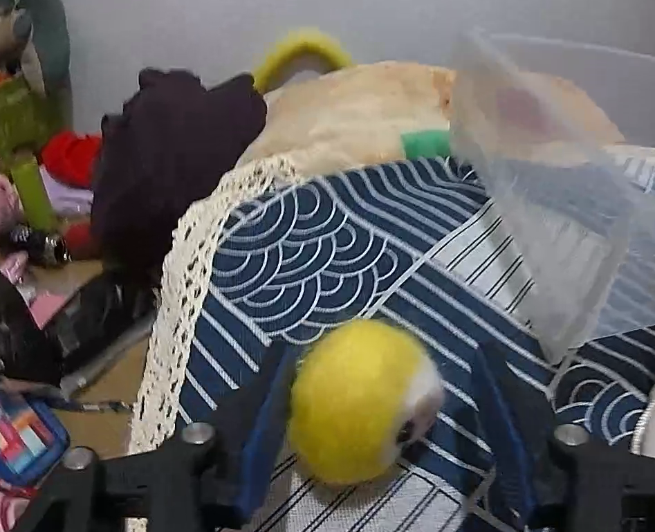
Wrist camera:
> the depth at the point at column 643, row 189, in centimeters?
20.4
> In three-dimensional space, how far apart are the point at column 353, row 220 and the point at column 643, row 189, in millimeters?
180
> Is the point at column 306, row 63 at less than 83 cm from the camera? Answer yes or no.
no
